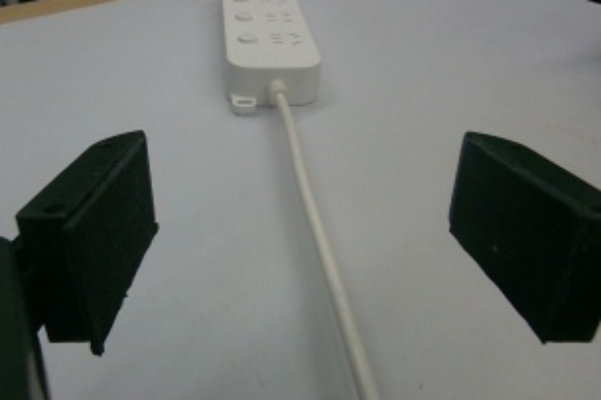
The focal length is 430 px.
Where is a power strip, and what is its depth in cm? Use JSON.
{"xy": [270, 44], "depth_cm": 32.2}
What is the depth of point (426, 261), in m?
0.21
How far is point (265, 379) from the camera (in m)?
0.17
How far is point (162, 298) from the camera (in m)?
0.19
